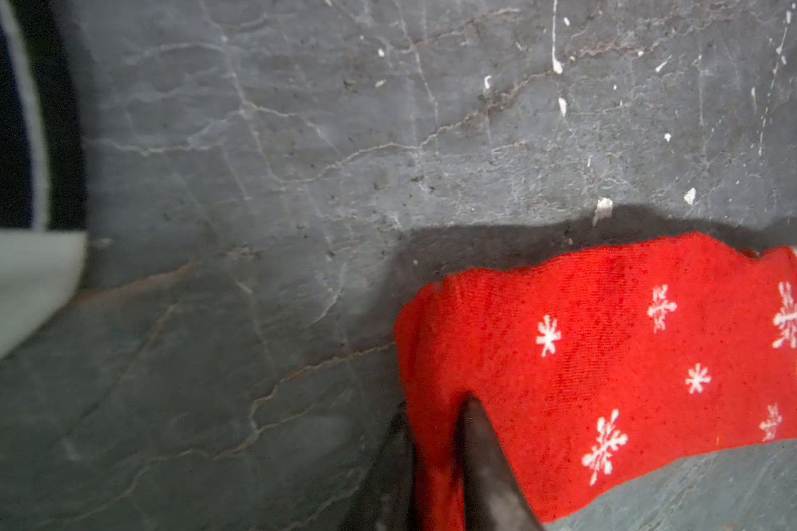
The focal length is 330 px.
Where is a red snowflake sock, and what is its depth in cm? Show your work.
Pixel: (632, 358)
Edges: (624, 246), (662, 466)
Apparent size = √((662 - 624)² + (466 - 246)²) = 223 px
True size ≈ 8.0 cm
Distance = focal length × true size / apparent size = 330 × 8.0 / 223 = 11.8 cm
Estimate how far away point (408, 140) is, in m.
0.094
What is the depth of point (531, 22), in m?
0.108
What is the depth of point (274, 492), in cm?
8.4
